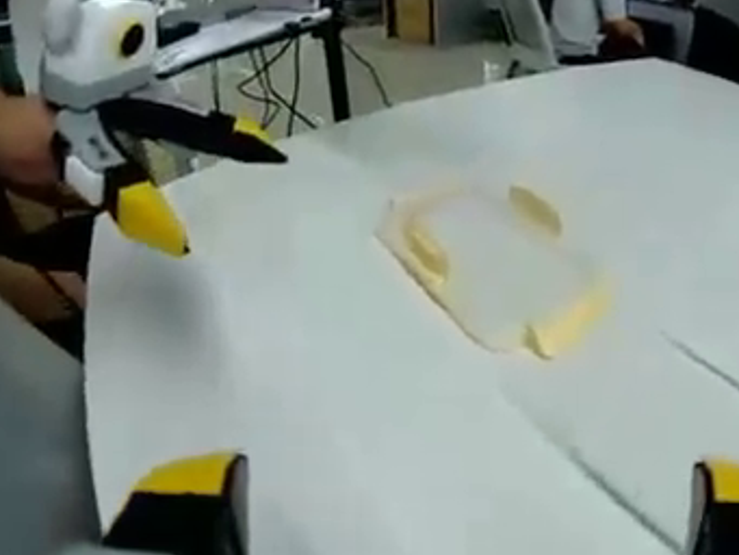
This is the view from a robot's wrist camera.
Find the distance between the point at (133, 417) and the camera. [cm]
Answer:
25.5 cm
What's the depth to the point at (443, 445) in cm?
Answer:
21.7 cm
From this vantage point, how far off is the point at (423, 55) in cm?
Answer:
394.2 cm
